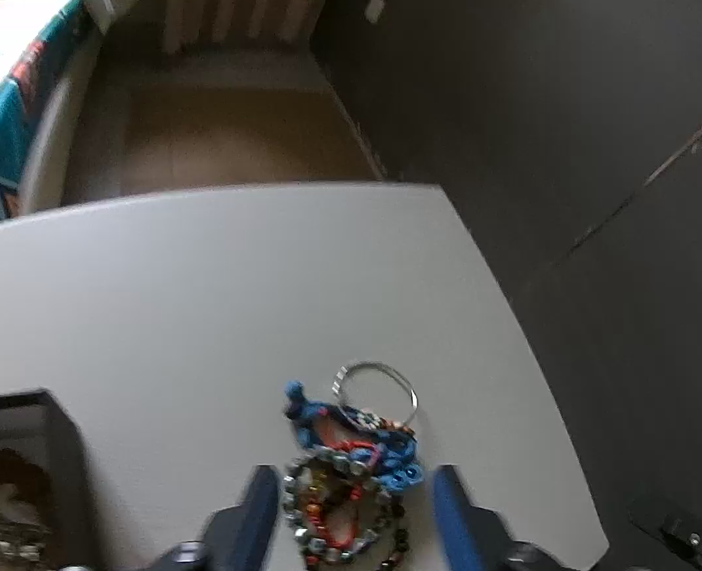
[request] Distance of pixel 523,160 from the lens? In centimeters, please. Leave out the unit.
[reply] 71.2
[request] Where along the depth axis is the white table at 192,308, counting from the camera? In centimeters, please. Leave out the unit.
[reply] 23.0
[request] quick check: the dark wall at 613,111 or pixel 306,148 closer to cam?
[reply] dark wall at 613,111
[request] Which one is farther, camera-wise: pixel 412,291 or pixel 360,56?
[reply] pixel 360,56
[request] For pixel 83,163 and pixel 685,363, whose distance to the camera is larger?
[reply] pixel 83,163
